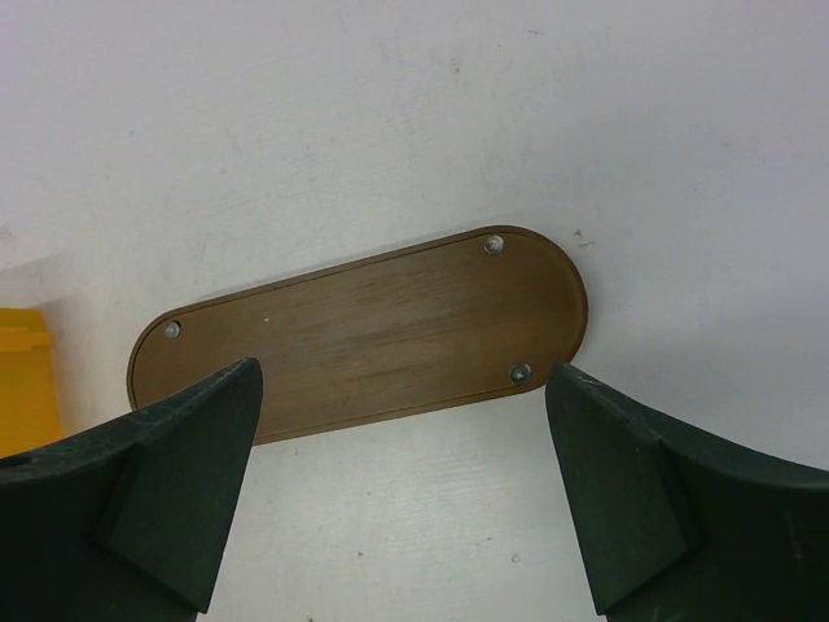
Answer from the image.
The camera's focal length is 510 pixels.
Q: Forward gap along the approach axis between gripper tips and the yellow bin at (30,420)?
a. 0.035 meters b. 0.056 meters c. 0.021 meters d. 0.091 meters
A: d.
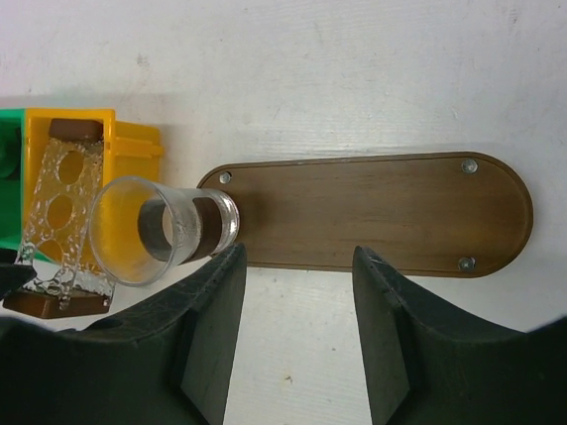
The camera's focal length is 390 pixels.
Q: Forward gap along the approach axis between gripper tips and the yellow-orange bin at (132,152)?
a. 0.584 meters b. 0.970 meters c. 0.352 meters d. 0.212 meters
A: d.
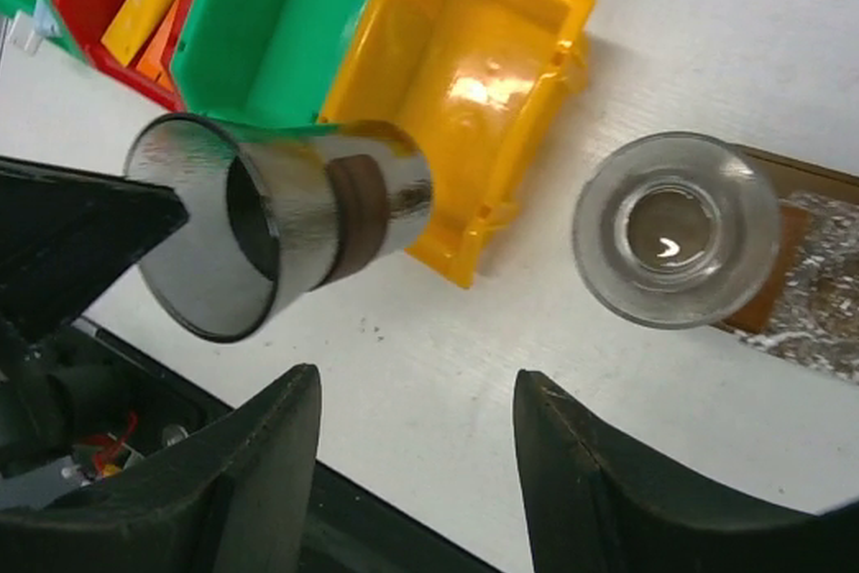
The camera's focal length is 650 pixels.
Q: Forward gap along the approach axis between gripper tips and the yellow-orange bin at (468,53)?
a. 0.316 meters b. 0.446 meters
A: a.
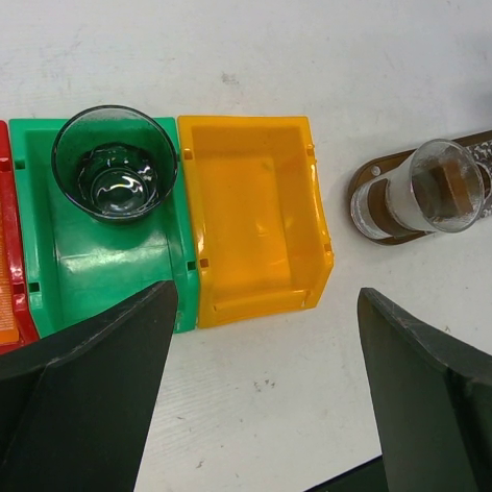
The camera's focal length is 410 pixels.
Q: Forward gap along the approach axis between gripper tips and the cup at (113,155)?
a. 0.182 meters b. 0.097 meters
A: a.
